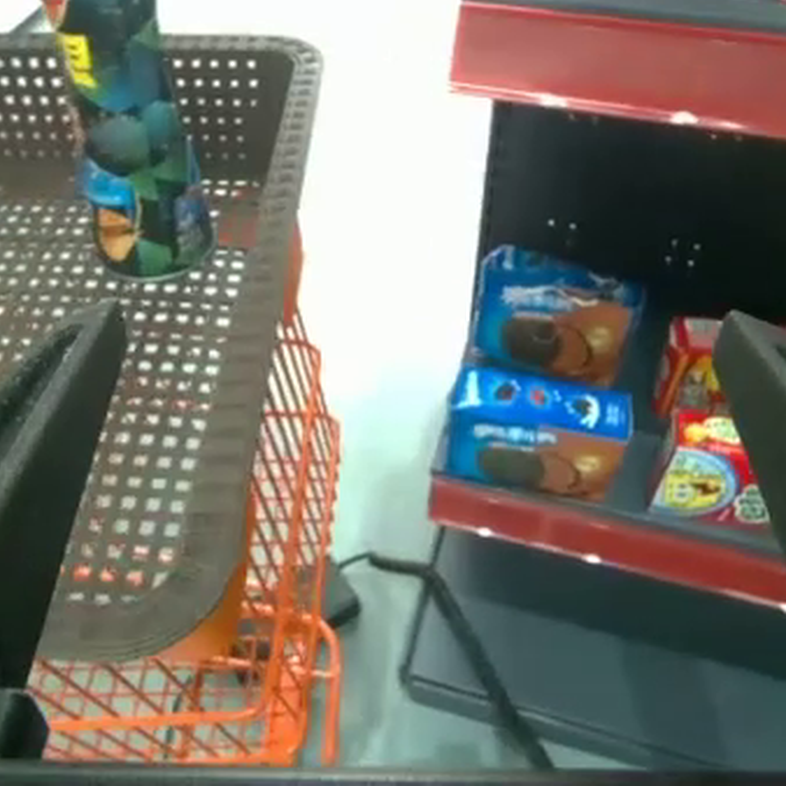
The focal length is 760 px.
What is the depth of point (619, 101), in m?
0.341
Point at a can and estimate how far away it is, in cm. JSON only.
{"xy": [149, 217], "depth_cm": 39.3}
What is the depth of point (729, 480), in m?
0.557
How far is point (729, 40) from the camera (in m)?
0.318
